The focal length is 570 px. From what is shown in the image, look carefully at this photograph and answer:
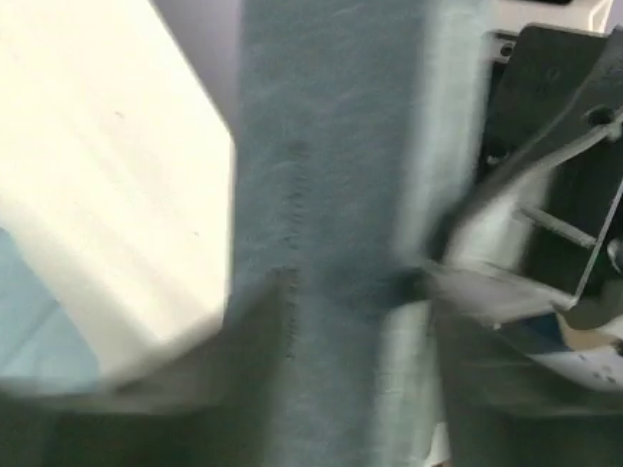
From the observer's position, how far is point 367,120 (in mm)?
142

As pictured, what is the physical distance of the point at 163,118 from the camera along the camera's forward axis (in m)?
0.51

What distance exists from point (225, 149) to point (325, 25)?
476mm

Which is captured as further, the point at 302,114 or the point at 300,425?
the point at 300,425

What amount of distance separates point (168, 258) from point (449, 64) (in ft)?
1.20

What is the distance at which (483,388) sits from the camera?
72 millimetres

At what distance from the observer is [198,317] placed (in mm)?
482

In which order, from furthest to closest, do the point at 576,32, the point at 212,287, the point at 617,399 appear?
1. the point at 212,287
2. the point at 576,32
3. the point at 617,399

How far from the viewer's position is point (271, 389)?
114 mm

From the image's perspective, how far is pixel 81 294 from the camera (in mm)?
367

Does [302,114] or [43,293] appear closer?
[302,114]

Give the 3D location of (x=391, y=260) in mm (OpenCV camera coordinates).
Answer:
(21, 7, 147)

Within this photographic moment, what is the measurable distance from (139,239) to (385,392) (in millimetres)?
316

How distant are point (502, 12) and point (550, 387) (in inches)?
8.82

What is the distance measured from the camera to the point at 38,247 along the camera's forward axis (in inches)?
13.54

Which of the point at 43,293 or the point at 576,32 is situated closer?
the point at 576,32

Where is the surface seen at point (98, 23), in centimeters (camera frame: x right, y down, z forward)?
(-16.8, -16.7, 45.2)

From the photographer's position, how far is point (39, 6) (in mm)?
395

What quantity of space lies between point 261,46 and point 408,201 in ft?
0.19

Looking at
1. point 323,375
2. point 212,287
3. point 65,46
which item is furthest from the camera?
point 212,287

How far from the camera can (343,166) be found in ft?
0.48

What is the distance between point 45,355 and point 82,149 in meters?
0.14

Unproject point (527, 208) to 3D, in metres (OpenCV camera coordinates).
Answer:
(0.069, -0.008, 0.176)
